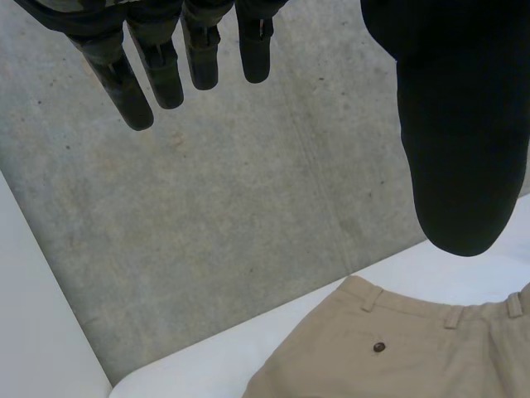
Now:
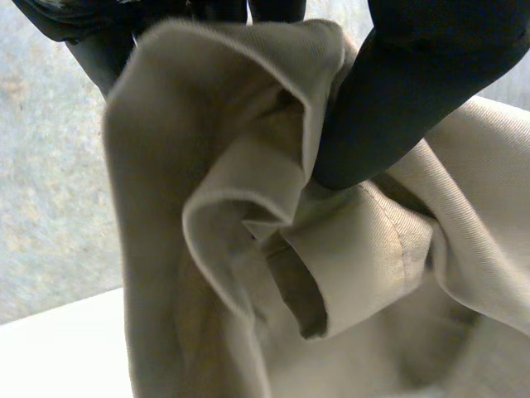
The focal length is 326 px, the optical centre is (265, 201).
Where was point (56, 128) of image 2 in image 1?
[212, 166]
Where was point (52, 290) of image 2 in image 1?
[230, 309]
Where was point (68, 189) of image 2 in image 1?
[229, 218]
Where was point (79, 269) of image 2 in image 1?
[249, 288]
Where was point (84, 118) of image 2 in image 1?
[232, 152]
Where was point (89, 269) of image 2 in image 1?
[256, 288]
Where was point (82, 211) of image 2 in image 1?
[243, 237]
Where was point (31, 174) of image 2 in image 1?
[200, 211]
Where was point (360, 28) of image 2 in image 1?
out of view
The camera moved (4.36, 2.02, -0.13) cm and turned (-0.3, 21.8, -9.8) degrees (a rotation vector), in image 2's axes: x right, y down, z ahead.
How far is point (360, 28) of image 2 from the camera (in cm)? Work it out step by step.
Match in image 1: out of view, so can't triangulate
Depth by eye ≈ 88.1 cm
